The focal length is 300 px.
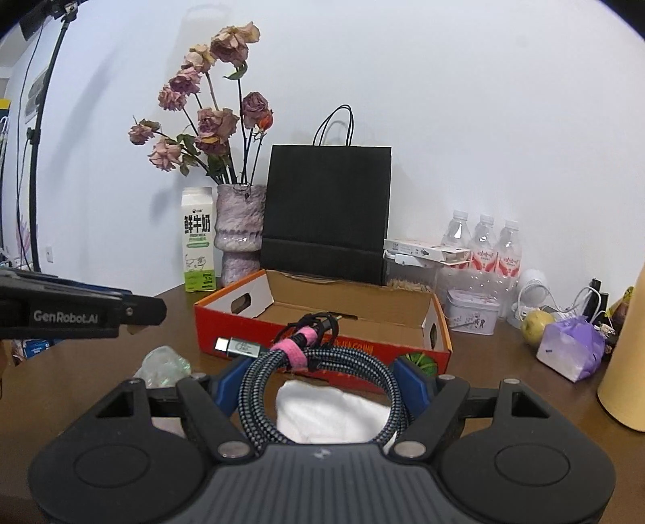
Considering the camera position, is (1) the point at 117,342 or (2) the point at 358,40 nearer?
(1) the point at 117,342

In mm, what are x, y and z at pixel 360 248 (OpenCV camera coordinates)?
(71, -82, 567)

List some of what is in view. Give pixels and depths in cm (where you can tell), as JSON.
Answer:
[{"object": "white cloth", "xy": [322, 412], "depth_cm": 20.6}, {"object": "box", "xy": [205, 327], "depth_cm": 38.0}, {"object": "coiled braided cable", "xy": [322, 357]}]

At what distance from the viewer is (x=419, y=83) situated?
1.769ft

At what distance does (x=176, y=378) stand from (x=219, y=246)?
1.377 feet

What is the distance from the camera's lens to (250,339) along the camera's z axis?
0.363m

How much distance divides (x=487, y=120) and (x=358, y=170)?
0.342 metres

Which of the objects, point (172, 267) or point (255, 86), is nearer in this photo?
point (255, 86)

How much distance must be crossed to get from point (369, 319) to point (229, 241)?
337 millimetres

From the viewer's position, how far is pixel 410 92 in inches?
21.74

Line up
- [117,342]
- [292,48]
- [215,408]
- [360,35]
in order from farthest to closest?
[292,48]
[360,35]
[117,342]
[215,408]

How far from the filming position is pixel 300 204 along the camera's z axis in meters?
0.583

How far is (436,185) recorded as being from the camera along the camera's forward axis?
0.601 meters

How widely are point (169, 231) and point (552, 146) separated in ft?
3.509

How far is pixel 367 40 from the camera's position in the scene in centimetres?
53.0

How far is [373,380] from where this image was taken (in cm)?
14.1

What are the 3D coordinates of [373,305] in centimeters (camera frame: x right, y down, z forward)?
(9.1, 2.7, 54.8)

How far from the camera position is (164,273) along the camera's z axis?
860 mm
